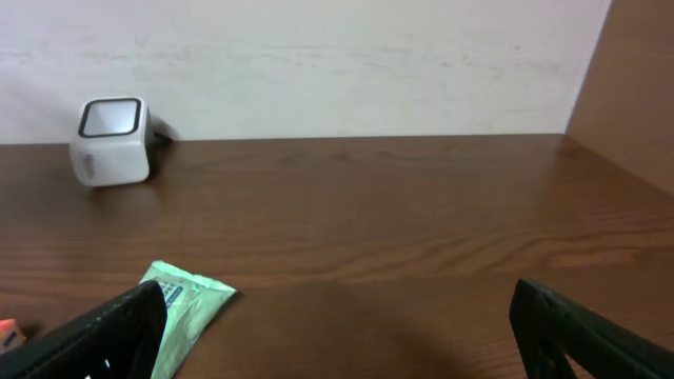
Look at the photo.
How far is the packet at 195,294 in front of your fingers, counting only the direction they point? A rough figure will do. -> approx. 5in
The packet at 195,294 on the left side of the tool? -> yes
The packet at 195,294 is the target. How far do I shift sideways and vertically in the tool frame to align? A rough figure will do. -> left by 4in, down by 5in
